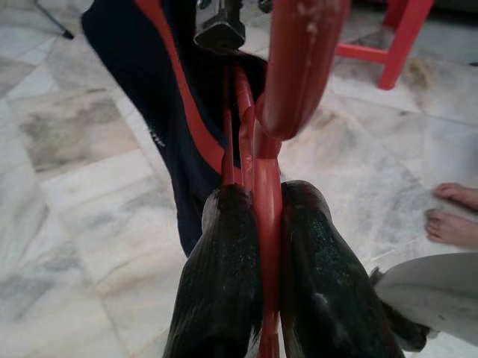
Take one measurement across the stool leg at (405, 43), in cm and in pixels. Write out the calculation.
True size: about 6.2 cm
Opposite edges: (394, 38), (412, 46)
Apparent size = sqrt((412 - 394)^2 + (46 - 38)^2) = 20 px
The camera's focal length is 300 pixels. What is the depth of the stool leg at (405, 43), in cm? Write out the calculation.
Depth = focal length * true size / apparent size = 300 * 6.2 / 20 = 93.0 cm
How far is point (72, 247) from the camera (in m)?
0.834
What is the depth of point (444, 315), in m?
0.306
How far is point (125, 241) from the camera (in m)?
0.842
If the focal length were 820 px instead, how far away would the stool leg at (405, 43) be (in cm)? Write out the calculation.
Depth = focal length * true size / apparent size = 820 * 6.2 / 20 = 254.2 cm
